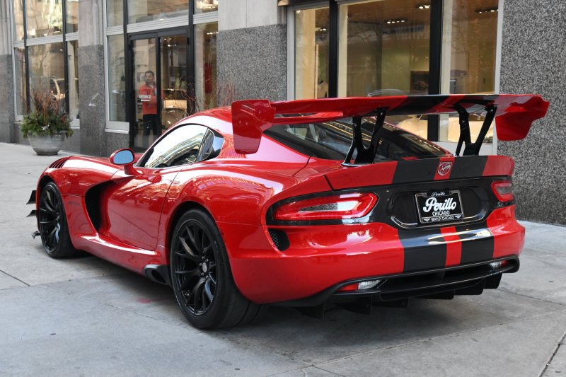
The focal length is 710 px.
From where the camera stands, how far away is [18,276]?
5.46m

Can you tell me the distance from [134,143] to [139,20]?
2.63 meters

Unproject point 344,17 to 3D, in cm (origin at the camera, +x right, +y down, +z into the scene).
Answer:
(93, -256, 1060)

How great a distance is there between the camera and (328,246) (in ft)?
11.8

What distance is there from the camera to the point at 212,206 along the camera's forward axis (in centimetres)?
400

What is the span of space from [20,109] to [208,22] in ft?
34.7

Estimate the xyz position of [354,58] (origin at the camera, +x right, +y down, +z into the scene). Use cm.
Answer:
(107, -195, 1058)

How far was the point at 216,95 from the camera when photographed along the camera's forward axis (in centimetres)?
1248

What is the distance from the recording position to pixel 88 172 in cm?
560

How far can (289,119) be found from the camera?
13.6 ft

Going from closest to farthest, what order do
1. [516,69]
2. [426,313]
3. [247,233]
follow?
[247,233] < [426,313] < [516,69]

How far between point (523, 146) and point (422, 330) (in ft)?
14.1

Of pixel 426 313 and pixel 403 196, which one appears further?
pixel 426 313

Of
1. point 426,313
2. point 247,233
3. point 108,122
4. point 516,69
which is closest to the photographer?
point 247,233

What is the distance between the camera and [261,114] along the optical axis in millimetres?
3562

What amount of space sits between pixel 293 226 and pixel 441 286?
0.90m

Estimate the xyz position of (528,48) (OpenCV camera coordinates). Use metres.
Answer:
(2.68, -1.53, 7.73)

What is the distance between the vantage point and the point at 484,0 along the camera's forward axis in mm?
8578

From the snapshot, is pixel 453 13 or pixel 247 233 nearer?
pixel 247 233

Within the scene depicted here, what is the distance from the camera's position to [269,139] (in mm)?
4211

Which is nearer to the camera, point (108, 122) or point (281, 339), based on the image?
point (281, 339)

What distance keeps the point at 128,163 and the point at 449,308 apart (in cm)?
244

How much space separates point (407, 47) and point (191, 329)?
6494 mm
